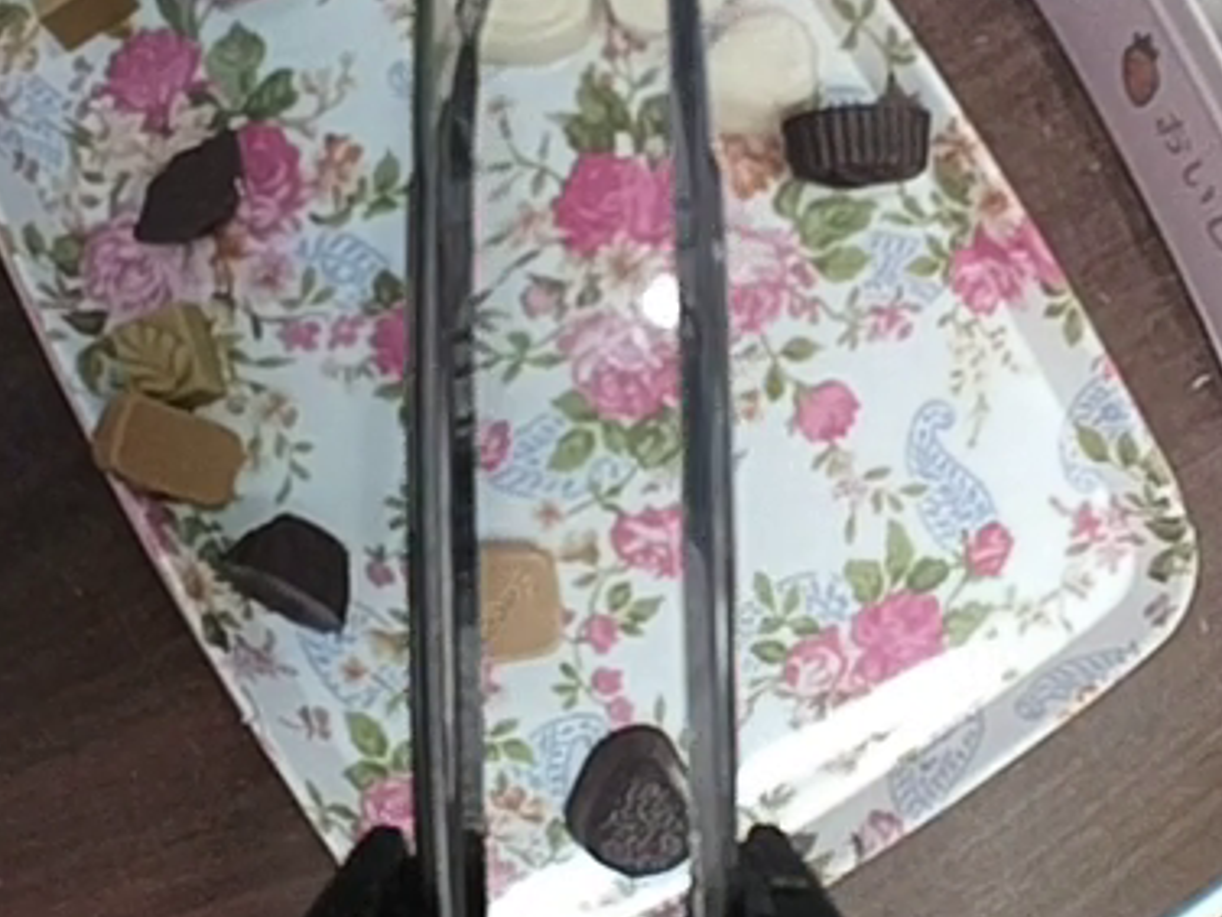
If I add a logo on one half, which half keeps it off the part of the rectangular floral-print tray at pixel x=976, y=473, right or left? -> Left.
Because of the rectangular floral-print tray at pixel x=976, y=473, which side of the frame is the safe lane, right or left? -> Left.
